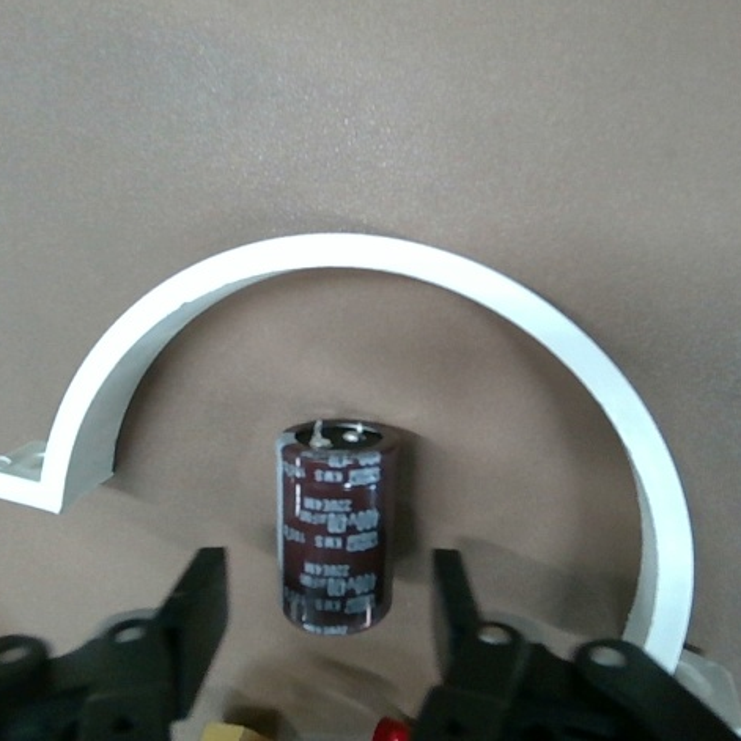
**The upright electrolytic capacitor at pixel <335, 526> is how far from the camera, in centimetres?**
About 14.0 cm

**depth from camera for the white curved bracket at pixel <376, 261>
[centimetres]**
About 13.2 cm

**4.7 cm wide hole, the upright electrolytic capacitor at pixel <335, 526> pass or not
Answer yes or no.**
Yes

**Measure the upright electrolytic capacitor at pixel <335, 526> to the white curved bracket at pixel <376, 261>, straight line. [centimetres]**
About 6.1 cm

